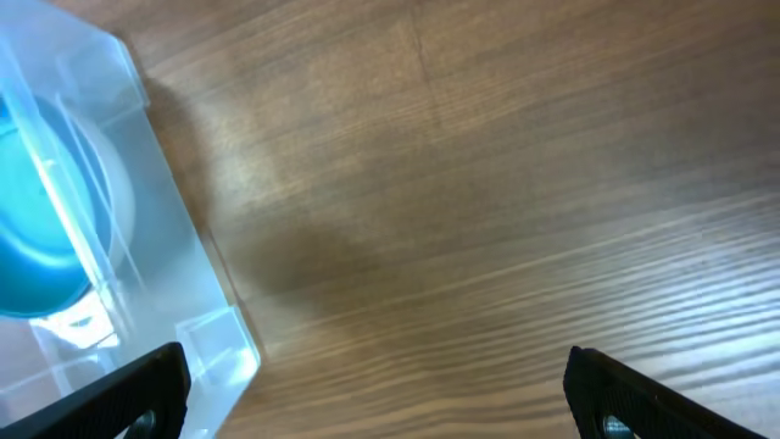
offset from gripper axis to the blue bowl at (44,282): Left by 327 mm / down by 139 mm.
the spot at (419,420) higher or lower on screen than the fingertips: Lower.
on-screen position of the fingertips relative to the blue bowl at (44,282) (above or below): Below.
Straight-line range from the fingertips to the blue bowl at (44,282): 428 mm.
